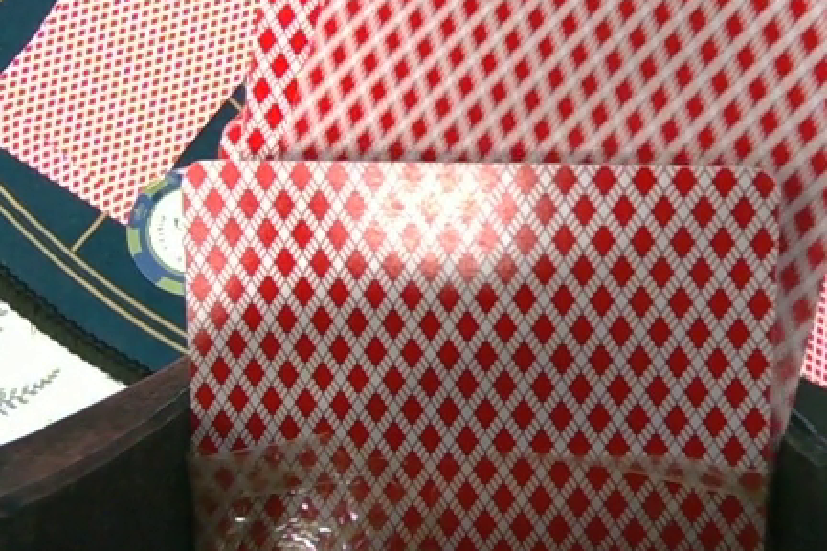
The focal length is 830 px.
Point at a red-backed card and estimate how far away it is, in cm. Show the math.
Location: (485, 328)
Opposite edges: (194, 412), (766, 412)
Size in the image = 766 - 194 = 572 px
Physical size ~ 6.2 cm
Depth = focal length * physical size / size in the image = 830 * 6.2 / 572 = 9.0 cm
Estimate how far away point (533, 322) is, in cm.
8.6
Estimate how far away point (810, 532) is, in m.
0.076
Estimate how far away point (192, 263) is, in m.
0.089
